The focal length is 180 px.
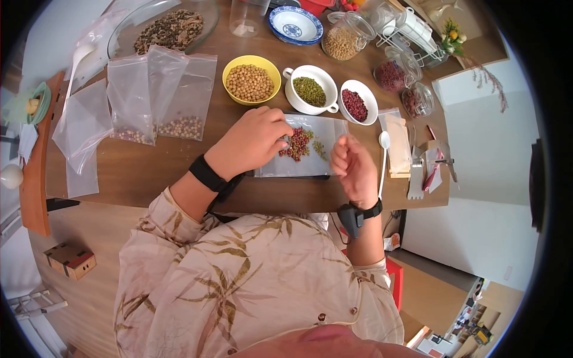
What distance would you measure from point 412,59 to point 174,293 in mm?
782

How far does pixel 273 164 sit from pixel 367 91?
318mm

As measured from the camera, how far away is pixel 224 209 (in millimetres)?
403

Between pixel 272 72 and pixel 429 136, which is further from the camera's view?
pixel 429 136

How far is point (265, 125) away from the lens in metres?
0.291

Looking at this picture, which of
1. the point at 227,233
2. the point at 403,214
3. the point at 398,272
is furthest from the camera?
the point at 403,214

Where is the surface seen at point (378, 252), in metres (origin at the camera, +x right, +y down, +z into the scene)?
(0.253, 0.150, 0.334)

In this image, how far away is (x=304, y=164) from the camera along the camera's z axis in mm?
380

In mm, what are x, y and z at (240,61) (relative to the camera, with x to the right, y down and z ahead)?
(-54, -273, 334)

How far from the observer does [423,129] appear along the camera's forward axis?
1.669ft

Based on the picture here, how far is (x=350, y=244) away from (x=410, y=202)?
0.356 m

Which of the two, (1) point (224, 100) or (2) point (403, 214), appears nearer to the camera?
(1) point (224, 100)

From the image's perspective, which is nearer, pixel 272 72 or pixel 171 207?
pixel 171 207

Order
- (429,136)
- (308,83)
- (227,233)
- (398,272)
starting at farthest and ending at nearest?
(398,272)
(429,136)
(308,83)
(227,233)

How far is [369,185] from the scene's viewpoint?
0.300 meters

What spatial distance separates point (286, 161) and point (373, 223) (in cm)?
22.4

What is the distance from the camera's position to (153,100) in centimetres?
27.2

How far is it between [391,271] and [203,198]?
94.0cm

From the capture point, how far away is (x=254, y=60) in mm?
341

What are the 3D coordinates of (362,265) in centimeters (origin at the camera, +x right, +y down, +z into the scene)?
(22.0, 18.0, 34.3)

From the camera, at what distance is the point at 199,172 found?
0.269 meters

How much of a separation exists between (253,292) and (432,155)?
76.2 cm

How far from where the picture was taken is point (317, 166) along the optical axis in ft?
1.269
